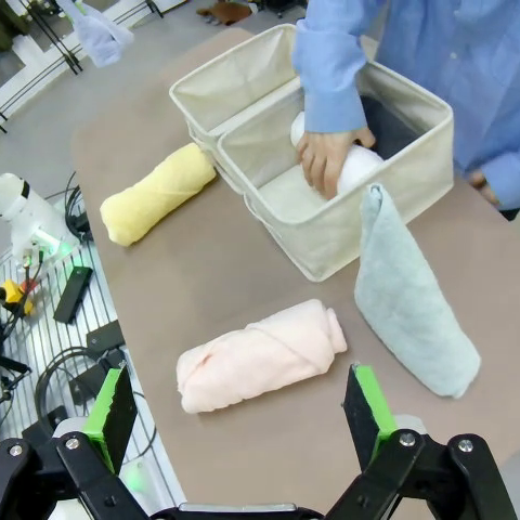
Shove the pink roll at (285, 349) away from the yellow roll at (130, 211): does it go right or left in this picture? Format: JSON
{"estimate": "right"}
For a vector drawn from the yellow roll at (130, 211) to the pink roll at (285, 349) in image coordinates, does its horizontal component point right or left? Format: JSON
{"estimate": "right"}
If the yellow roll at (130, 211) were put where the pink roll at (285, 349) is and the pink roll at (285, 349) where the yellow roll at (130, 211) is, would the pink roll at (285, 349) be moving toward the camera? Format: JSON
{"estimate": "no"}
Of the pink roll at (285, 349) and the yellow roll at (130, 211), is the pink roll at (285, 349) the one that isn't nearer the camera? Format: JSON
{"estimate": "no"}
